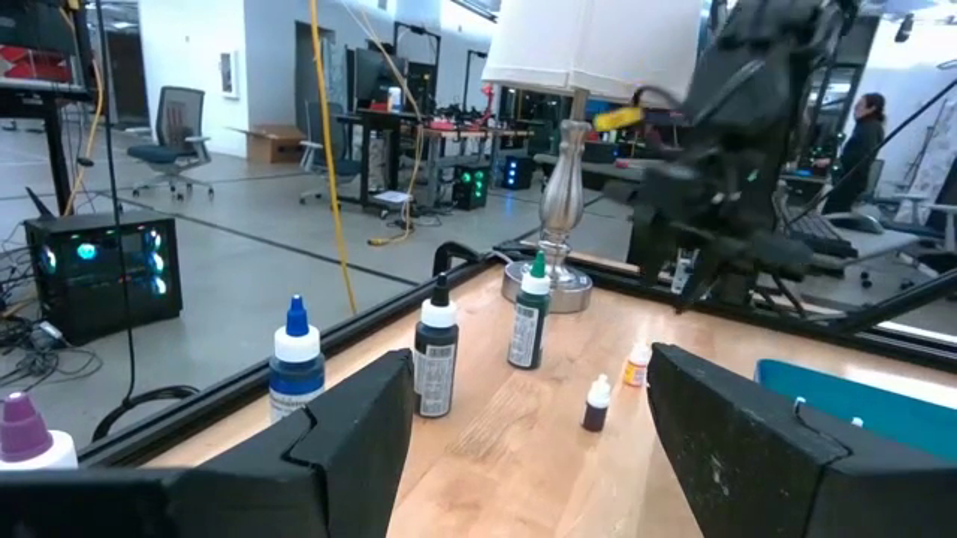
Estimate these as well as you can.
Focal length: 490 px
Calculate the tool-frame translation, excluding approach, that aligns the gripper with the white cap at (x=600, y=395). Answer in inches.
3.5 in to the right and 7.1 in down.
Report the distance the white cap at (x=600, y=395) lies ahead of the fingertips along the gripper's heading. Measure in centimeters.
About 25.1 cm.
